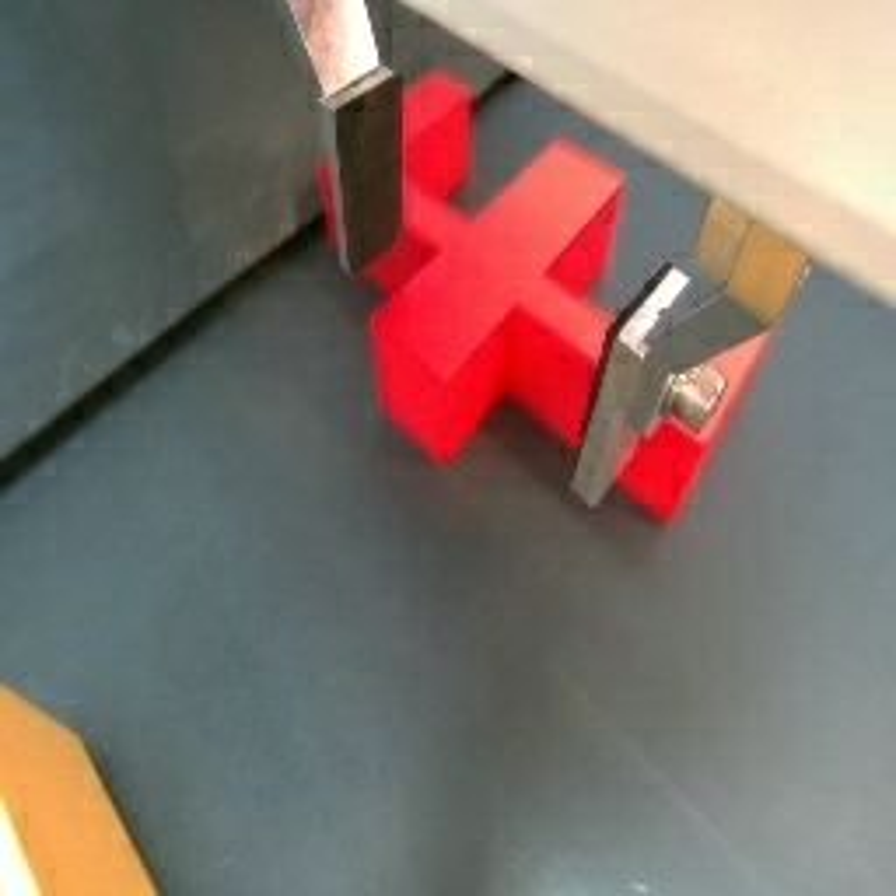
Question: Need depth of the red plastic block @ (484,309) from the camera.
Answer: ~167 mm.

